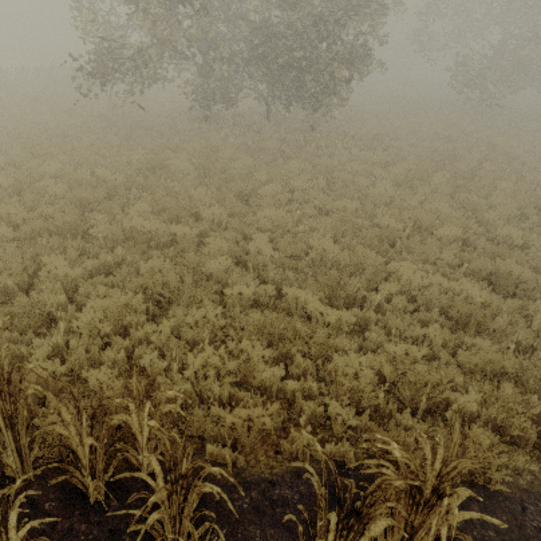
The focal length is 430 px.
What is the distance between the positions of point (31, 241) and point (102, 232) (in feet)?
4.65

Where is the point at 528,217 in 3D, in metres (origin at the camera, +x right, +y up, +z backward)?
(6.98, 1.46, -12.90)

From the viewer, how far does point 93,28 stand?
1450cm

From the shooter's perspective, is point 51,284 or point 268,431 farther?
point 51,284

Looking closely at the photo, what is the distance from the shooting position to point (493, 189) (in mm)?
14736

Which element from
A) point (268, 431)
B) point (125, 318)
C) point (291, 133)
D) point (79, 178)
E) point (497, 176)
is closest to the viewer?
point (268, 431)

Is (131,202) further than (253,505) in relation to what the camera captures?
Yes

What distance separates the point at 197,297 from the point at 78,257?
2.49 meters

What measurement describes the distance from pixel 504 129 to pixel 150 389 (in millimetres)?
26552

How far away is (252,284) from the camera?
7.58 m

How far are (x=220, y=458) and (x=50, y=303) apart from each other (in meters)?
3.33

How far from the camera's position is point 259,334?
20.8 feet

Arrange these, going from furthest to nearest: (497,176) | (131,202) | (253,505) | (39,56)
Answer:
(39,56)
(497,176)
(131,202)
(253,505)

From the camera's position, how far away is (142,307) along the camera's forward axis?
6385mm

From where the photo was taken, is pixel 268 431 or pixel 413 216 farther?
pixel 413 216

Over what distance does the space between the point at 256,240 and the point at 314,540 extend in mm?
5930

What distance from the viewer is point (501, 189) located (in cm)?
1445

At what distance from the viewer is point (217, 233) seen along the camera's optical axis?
9540 mm

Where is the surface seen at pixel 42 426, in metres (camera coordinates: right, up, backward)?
(-2.40, -1.64, -4.22)

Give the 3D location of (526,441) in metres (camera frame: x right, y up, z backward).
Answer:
(2.97, -2.02, -5.54)

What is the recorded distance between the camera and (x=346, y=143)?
17.8 m

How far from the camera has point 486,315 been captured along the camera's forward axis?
23.4 ft

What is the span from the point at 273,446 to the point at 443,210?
8932mm
